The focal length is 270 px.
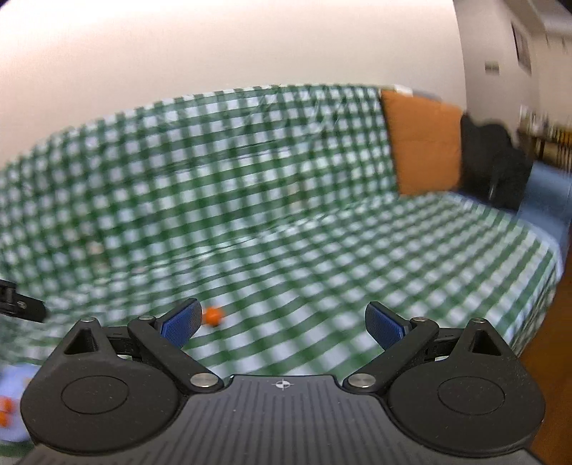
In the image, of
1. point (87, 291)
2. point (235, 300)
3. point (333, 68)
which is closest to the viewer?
point (235, 300)

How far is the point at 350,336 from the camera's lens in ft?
1.272

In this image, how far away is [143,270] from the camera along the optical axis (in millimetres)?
615

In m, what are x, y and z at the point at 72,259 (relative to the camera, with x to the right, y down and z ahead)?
(-0.582, 0.054, 0.567)

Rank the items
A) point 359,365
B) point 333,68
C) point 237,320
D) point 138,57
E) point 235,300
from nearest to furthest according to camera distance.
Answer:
1. point 359,365
2. point 237,320
3. point 235,300
4. point 138,57
5. point 333,68

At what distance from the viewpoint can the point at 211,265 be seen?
2.034ft

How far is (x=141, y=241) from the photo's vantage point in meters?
0.644

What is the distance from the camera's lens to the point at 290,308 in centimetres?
47.1

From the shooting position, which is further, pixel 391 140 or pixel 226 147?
pixel 391 140

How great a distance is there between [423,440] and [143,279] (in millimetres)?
658

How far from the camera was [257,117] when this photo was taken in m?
0.709

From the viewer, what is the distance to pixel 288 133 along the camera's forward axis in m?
0.748

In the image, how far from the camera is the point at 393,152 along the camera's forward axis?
2.902 feet

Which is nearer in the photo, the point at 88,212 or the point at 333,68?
the point at 88,212

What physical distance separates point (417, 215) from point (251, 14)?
884mm

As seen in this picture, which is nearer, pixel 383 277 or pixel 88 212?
pixel 383 277

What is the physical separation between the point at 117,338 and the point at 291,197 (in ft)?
2.358

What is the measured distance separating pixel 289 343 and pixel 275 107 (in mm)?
641

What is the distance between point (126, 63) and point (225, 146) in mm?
458

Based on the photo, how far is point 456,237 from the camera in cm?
61.4

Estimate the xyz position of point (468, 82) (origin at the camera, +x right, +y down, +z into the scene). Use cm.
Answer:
(121.5, -103.4, 122.3)

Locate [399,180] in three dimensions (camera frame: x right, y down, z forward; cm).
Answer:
(41.8, -21.3, 89.0)

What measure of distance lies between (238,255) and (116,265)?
0.348 meters
